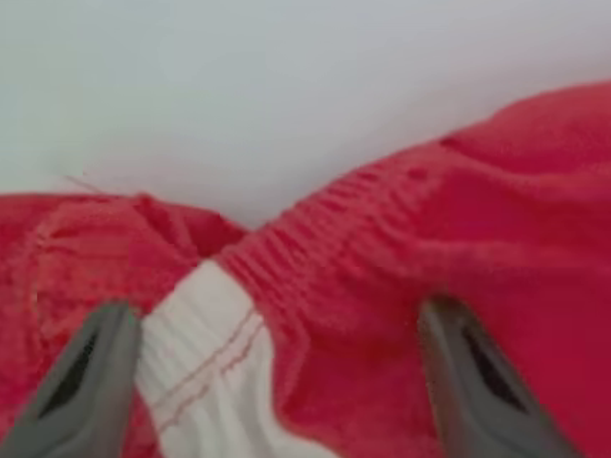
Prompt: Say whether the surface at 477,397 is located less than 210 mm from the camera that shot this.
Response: Yes

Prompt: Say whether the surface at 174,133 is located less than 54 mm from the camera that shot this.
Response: No

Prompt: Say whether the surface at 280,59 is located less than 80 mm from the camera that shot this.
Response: No

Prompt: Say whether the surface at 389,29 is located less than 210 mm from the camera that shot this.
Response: Yes

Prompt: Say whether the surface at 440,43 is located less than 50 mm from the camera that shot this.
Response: No

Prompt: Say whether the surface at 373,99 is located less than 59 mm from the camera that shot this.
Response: No

